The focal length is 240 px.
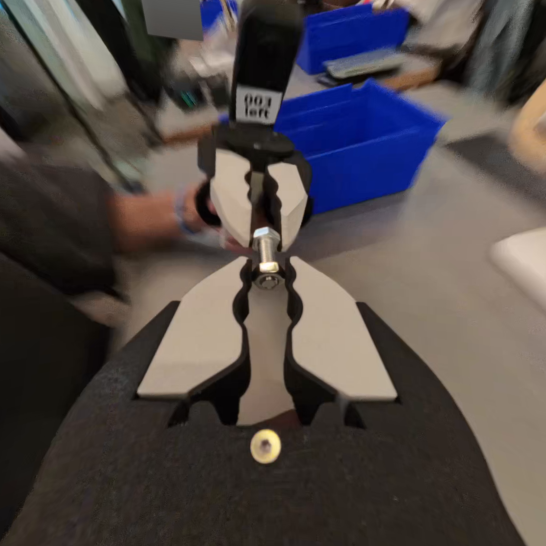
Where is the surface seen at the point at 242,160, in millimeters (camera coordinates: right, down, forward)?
(-24, -88, 192)

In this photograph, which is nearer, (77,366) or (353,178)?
(77,366)

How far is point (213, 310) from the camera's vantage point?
8.9cm

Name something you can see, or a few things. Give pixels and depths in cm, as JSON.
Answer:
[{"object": "bolt", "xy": [266, 248], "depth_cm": 14.0}, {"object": "nut", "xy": [268, 266], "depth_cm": 13.1}]

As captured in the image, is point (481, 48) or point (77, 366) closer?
point (77, 366)

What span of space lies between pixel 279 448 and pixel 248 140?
222 mm

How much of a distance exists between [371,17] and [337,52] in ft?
0.345

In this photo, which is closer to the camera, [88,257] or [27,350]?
[27,350]

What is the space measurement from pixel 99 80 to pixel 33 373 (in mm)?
5245

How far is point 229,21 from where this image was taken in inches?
32.93

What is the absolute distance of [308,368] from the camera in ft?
0.225

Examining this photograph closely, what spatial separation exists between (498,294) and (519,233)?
0.111m

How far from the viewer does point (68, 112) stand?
3.328m

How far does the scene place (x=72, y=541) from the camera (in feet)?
0.119

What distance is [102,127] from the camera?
10.097ft

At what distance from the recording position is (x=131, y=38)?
63.51 inches

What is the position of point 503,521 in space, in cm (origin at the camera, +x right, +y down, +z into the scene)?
(4.1, 4.4, 4.3)

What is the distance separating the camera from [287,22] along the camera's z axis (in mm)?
167
